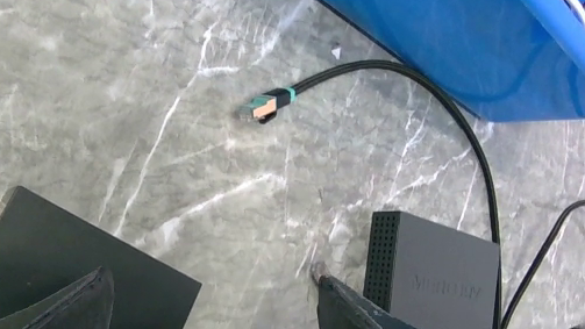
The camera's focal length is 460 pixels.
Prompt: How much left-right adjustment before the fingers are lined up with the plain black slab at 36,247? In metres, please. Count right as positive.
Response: -0.075

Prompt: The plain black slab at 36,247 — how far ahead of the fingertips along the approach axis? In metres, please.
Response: 0.031

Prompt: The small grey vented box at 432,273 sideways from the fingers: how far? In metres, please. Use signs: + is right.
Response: +0.161

